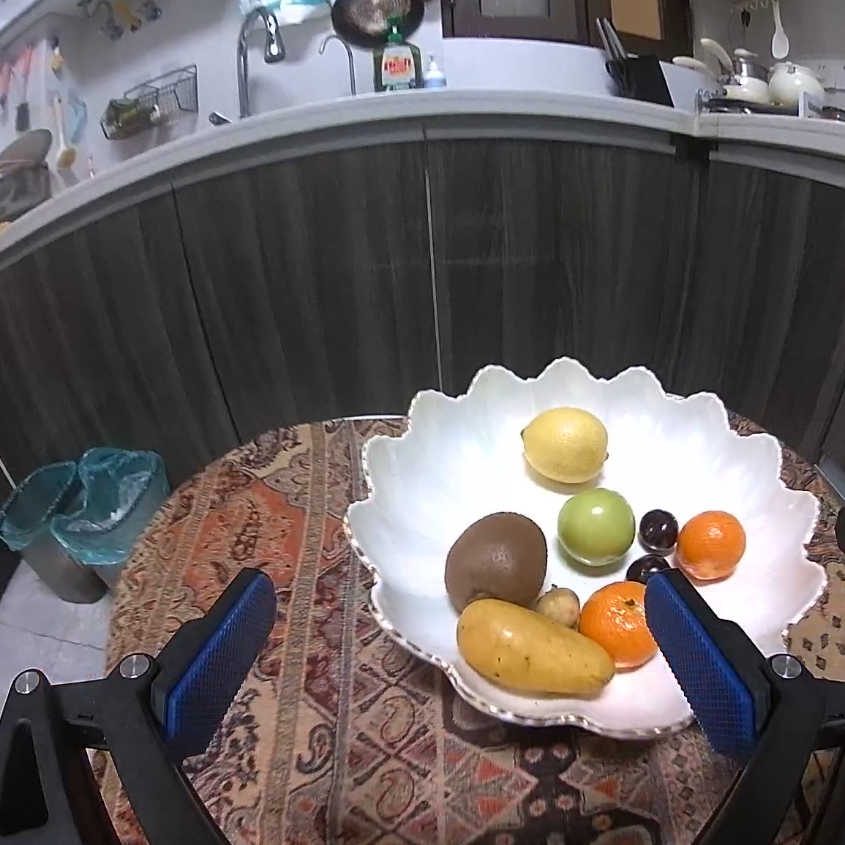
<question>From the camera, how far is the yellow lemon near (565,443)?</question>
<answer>Approximately 29.9 cm.</answer>
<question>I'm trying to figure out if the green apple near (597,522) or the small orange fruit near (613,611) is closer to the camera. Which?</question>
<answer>The small orange fruit.</answer>
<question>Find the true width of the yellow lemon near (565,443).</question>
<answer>Something like 5.9 cm.</answer>
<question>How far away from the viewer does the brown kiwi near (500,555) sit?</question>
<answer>Looks like 22.0 cm.</answer>
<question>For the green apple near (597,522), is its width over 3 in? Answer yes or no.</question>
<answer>No</answer>
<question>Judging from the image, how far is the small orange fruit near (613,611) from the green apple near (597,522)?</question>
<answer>I get 6.0 cm.</answer>
